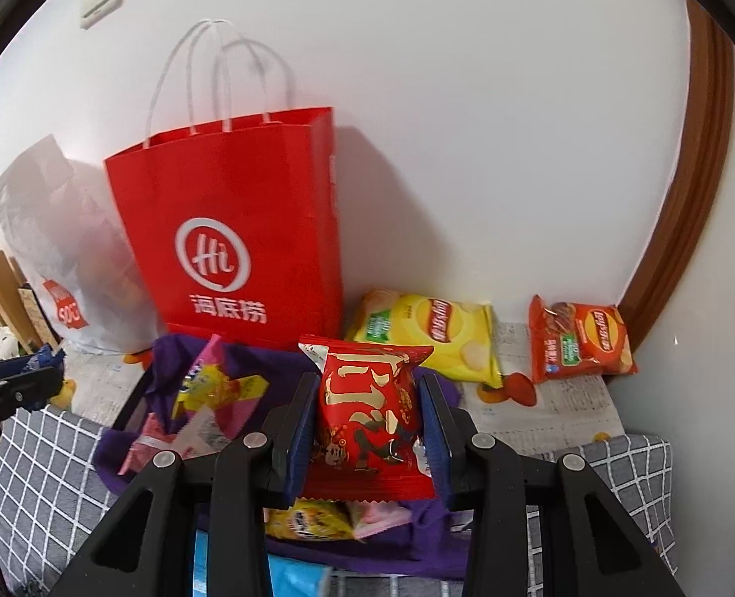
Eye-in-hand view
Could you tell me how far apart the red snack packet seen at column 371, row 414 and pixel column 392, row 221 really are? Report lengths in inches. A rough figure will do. 11in
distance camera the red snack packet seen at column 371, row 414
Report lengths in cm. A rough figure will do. 10cm
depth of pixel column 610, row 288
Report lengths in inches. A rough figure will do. 15in
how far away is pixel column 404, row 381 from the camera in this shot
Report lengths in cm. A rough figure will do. 11cm
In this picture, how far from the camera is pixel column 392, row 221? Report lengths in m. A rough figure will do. 0.35m
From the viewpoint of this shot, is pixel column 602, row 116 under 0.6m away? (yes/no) Yes
